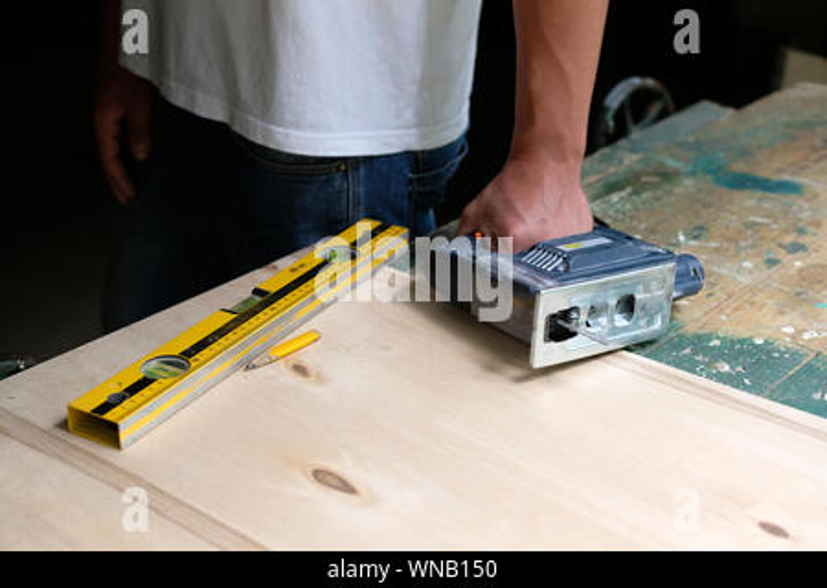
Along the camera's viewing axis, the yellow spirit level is 129 centimetres out.
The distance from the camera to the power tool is 127 centimetres.
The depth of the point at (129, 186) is 172 centimetres.
